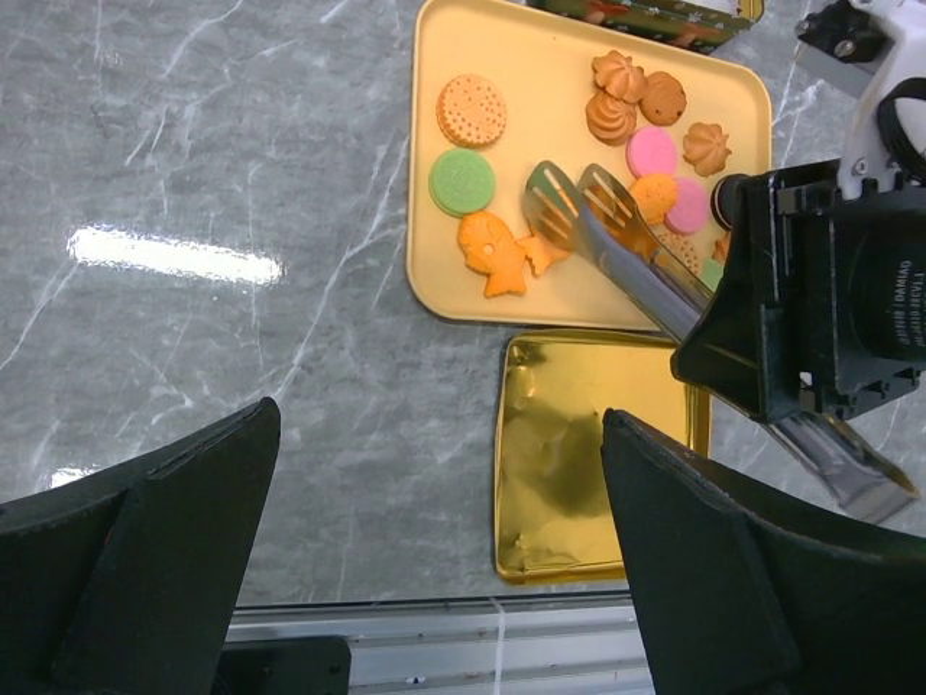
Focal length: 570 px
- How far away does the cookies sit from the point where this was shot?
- 38 centimeters
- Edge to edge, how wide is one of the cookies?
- 5 centimeters
